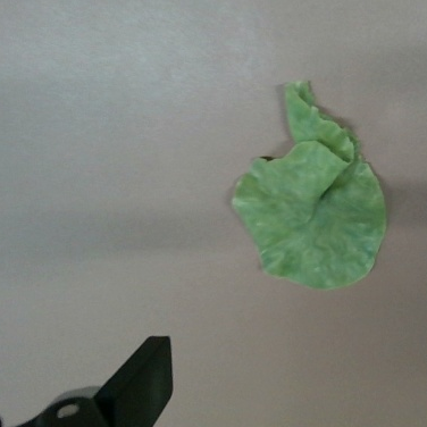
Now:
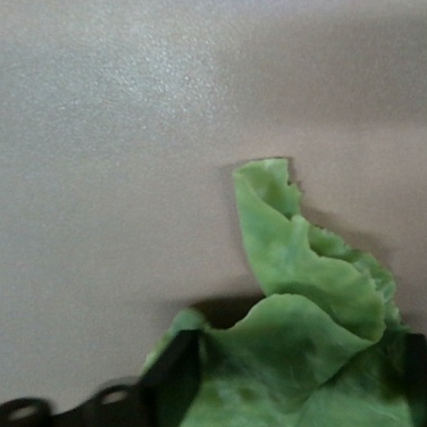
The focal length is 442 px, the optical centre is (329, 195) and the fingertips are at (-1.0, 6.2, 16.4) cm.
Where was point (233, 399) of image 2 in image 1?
[282, 199]
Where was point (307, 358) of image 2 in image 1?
[319, 173]
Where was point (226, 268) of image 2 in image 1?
[277, 138]
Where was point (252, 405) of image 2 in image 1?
[290, 207]
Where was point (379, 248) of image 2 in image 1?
[351, 125]
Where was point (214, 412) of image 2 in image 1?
[271, 209]
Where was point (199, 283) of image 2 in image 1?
[263, 145]
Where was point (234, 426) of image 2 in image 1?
[281, 217]
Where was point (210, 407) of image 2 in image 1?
[269, 206]
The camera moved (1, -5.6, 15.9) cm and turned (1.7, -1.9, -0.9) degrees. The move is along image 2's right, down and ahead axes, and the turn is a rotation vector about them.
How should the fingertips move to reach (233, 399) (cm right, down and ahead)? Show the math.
Same point in image 1: (282, 199)
Lens distortion: small
Corrected for the turn = (282, 199) rotated by (-1.7, 1.9, 0.9) degrees = (297, 211)
Parallax in y = 211 − 399 = -188 px
Pixels from centre = 211 − 195 = 16 px
Depth = (focal length × move down − pixels from centre × move ahead) ÷ parallax = (442 × (-5.6) − 16 × 15.9) ÷ (-188) = (-2475.2 − 254.4) ÷ (-188) = -2729.6 ÷ (-188) = 14.5 cm
Right of the camera = (x − centre x) × depth ÷ focal length = (233 − 329) × 14.5 ÷ 442 = -3.1 cm
Down from the camera = (y − centre y) × depth ÷ focal length = (399 − 195) × 14.5 ÷ 442 = 6.7 cm
Offset = (right, down, depth) − fingertips = (-3.1, 6.7, 14.5) − (-1.0, 6.2, 16.4) = (-2.1, 0.5, -1.9) cm
Would the fingertips close on that exact spot? maybe
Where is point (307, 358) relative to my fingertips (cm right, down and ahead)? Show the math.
Same point in image 1: (319, 173)
Lens distortion: small
Corrected for the turn = (319, 173) rotated by (-1.7, 1.9, 0.9) degrees = (334, 186)
Parallax in y = 186 − 358 = -172 px
Pixels from centre = 186 − 195 = -9 px
Depth = (focal length × move down − pixels from centre × move ahead) ÷ parallax = (442 × (-5.6) − (-9) × 15.9) ÷ (-172) = (-2475.2 − (-143.1)) ÷ (-172) = -2332.1 ÷ (-172) = 13.6 cm
Right of the camera = (x − centre x) × depth ÷ focal length = (307 − 329) × 13.6 ÷ 442 = -0.7 cm
Down from the camera = (y − centre y) × depth ÷ focal length = (358 − 195) × 13.6 ÷ 442 = 5.0 cm
Offset = (right, down, depth) − fingertips = (-0.7, 5.0, 13.6) − (-1.0, 6.2, 16.4) = (0.3, -1.2, -2.8) cm
Would the fingertips close on that exact spot? maybe
